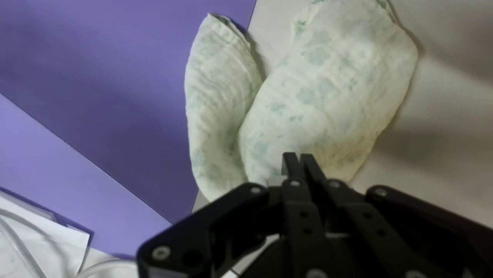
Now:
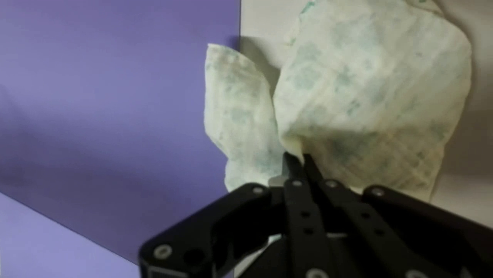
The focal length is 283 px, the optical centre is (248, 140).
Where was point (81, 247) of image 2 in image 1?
[59, 152]
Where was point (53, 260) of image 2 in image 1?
[25, 159]
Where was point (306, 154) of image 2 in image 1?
moved
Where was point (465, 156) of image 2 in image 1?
[392, 142]
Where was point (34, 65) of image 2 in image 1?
out of view
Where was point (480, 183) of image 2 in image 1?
[395, 164]
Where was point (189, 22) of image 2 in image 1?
out of view
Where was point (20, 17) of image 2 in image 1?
out of view
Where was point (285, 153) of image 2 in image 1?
moved
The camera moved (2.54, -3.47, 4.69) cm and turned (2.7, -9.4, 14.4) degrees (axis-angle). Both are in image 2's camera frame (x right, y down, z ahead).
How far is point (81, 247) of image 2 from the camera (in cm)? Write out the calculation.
Same point in image 1: (59, 152)
Lens distortion: small
Without the rotation = (59, 152) rotated by (-2.7, 9.4, -14.4) degrees = (128, 201)
Disparity in x = 128 − 81 = 47 px
Pixels from centre = 128 − 248 = -120 px
Depth = (focal length × move right − pixels from centre × move ahead) ÷ disparity = (283 × 2.54 − (-120) × 4.69) ÷ 47 = (718.82 − (-562.8)) ÷ 47 = 1281.62 ÷ 47 = 27.3 cm
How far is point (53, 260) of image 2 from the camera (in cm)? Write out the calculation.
Same point in image 1: (25, 159)
Lens distortion: small
Without the rotation = (25, 159) rotated by (-2.7, 9.4, -14.4) degrees = (102, 214)
Disparity in x = 102 − 53 = 49 px
Pixels from centre = 102 − 248 = -146 px
Depth = (focal length × move right − pixels from centre × move ahead) ÷ disparity = (283 × 2.54 − (-146) × 4.69) ÷ 49 = (718.82 − (-684.74)) ÷ 49 = 1403.56 ÷ 49 = 28.6 cm
